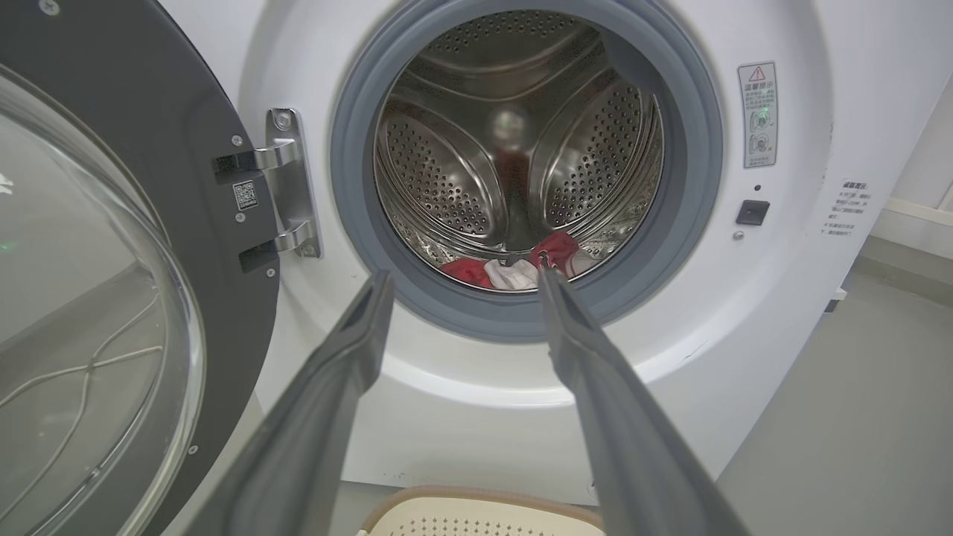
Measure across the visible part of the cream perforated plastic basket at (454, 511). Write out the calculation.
True span ~ 23.9 cm
Endpoints: (374, 511), (589, 511)
Apparent span = 589 - 374 = 215 px
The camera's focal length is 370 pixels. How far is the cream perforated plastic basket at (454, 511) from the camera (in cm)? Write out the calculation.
Distance = focal length * true span / apparent span = 370 * 23.9 / 215 = 41.1 cm
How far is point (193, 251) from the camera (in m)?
0.26
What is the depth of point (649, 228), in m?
0.37
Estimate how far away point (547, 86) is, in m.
0.63
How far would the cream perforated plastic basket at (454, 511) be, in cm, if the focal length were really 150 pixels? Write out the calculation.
Distance = focal length * true span / apparent span = 150 * 23.9 / 215 = 16.7 cm
